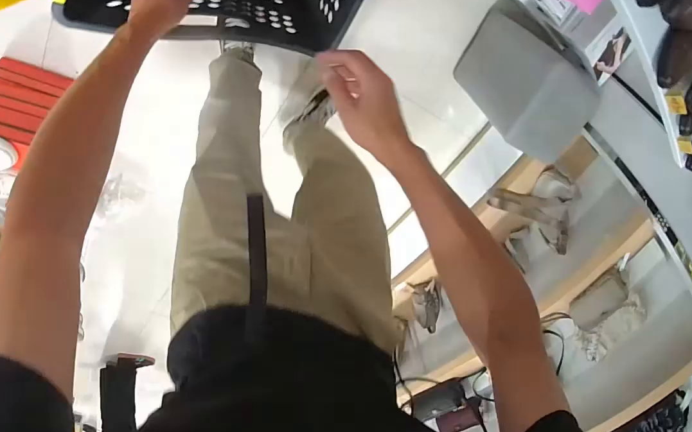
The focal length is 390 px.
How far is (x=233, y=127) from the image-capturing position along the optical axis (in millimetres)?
659

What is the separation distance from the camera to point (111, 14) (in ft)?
1.43

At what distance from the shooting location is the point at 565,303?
1148mm

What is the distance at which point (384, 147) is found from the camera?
0.42m

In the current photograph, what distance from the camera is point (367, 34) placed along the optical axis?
1.25m

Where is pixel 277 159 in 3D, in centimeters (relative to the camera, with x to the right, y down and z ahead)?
(-19.9, -16.6, 112.6)

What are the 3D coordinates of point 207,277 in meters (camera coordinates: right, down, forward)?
(-0.182, 0.085, 0.499)

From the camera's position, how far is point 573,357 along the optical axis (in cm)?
118.3

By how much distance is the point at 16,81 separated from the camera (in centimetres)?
80.0

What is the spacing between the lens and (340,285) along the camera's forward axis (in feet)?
1.93

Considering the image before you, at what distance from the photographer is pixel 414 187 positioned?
0.43 metres

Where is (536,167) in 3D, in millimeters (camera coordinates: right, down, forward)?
(699, -155, 1297)
